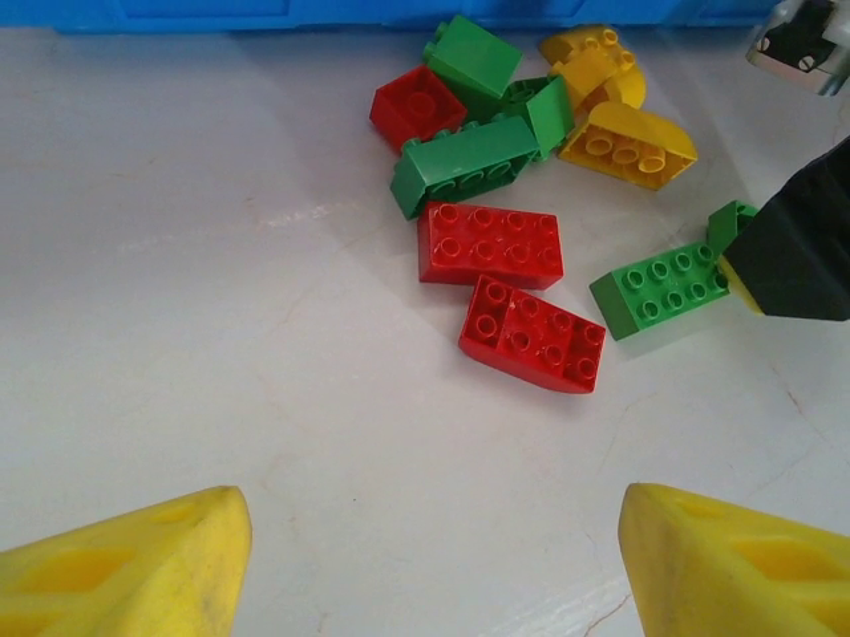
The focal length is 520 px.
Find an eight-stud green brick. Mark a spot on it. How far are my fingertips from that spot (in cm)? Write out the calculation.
Where the fingertips would meet: pixel (434, 511), depth ~ 9.4 cm
Eight-stud green brick: pixel (642, 295), depth ~ 24.6 cm
Ahead = object depth - fingertip depth = 24.6 - 9.4 = 15.2 cm
Right of the fingertips ~ 10.1 cm
Down from the fingertips ~ -4.5 cm
Straight-line distance = sqrt(ahead**2 + right**2 + down**2) = sqrt(15.2**2 + 10.1**2 + (-4.5)**2) = 18.8 cm
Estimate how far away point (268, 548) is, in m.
0.188
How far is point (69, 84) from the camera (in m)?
0.220
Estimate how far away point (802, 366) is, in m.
0.285
